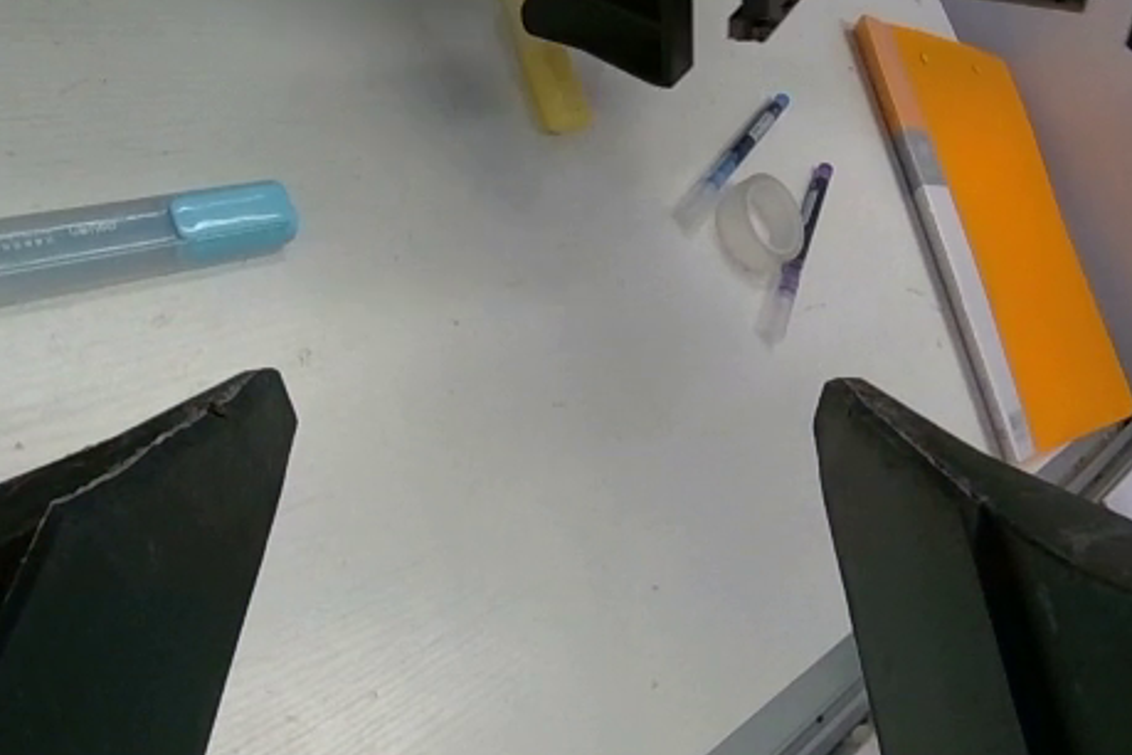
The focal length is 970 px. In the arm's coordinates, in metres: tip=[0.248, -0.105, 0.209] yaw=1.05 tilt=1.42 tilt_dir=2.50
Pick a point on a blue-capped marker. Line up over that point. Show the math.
Blue-capped marker: at (90, 245)
Spot straight below the gripper: (154, 585)
Gap right in the picture ≈ -0.044 m
Gap up in the picture ≈ 0.093 m
Picture right, in the arm's axes = (cos(yaw), sin(yaw)) = (cos(1.05), sin(1.05)) = (0.498, 0.867)
Picture up, in the arm's axes = (-sin(yaw), cos(yaw)) = (-0.867, 0.498)
Move = gap right × picture right + gap up × picture up = -0.044 × (0.498, 0.867) + 0.093 × (-0.867, 0.498) = (-0.103, 0.008) m
New position = tip + move = (0.248, -0.105) + (-0.103, 0.008) = (0.145, -0.097) m
Length of the move = √((-0.103)² + 0.008²) = 0.103 m
Lined up before moving (within 0.02 m)? 0.103 ≥ 0.02, so no
